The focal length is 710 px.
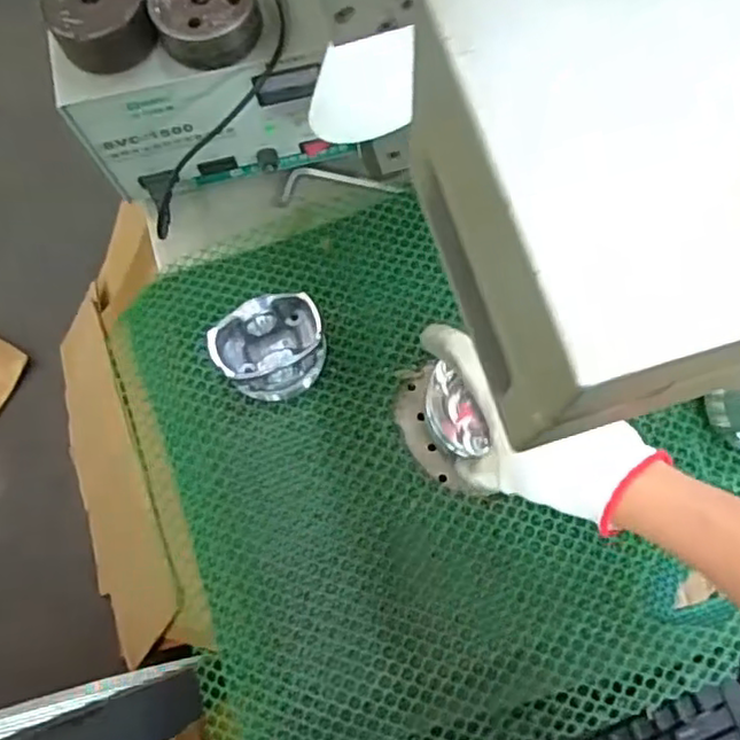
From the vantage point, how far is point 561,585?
1.682ft

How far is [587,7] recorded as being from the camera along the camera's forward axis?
177 millimetres

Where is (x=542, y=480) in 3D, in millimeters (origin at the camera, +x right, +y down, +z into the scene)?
(105, 67, 435)

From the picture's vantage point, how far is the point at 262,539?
0.529m

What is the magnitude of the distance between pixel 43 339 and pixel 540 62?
4.652ft

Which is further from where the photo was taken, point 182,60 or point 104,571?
point 104,571

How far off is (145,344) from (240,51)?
24.2 cm

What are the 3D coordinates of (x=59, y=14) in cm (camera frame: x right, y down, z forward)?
(-20.3, -23.2, 46.2)

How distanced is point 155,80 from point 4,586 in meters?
1.173

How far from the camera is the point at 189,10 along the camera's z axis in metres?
0.463

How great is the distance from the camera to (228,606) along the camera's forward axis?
0.523m

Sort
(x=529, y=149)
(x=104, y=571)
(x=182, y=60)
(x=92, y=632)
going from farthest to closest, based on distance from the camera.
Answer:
1. (x=92, y=632)
2. (x=104, y=571)
3. (x=182, y=60)
4. (x=529, y=149)

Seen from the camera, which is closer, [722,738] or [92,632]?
[722,738]

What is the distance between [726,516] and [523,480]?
0.114 meters

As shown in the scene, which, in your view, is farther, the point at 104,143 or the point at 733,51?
the point at 104,143

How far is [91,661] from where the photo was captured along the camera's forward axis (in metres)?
1.389

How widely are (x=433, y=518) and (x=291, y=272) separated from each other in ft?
0.763

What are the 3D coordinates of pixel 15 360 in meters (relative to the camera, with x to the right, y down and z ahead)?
(-0.690, -0.018, 1.381)

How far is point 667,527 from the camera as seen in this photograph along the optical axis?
380 millimetres

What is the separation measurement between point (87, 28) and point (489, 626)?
0.487 meters

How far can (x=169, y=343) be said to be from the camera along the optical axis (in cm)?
58.1

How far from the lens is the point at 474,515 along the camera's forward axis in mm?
525

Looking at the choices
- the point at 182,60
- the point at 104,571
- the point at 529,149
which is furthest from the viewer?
the point at 104,571
